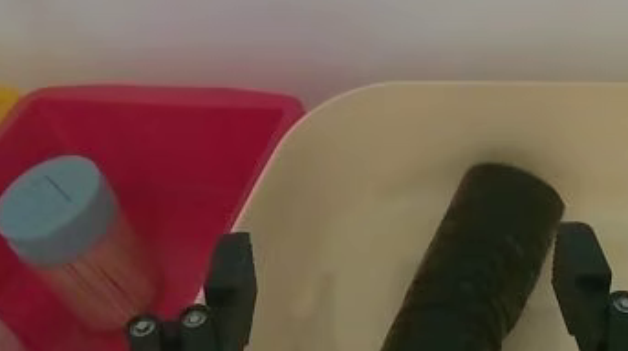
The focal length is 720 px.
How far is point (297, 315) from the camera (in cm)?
32.9
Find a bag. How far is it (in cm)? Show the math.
Location: (471, 280)
Endpoints: (416, 271), (517, 319)
Size in pixels = sqrt((517 - 416)^2 + (319 - 271)^2) = 112 px
True size: about 4.6 cm
Distance = focal length * true size / size in pixels = 720 * 4.6 / 112 = 29.6 cm
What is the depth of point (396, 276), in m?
0.355
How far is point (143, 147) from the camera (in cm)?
41.7
